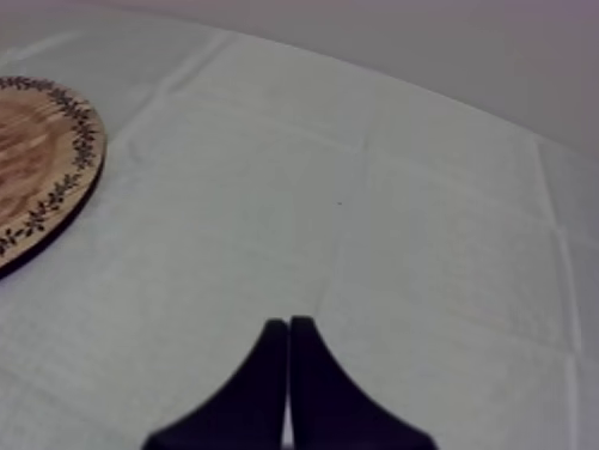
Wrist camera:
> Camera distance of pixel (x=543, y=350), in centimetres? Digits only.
33.2
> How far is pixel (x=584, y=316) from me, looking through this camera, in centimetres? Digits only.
36.6
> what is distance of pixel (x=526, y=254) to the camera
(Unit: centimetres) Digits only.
40.8
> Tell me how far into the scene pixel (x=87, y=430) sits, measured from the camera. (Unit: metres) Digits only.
0.225
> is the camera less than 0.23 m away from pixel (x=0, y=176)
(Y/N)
N
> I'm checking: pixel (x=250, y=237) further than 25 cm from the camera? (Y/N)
Y
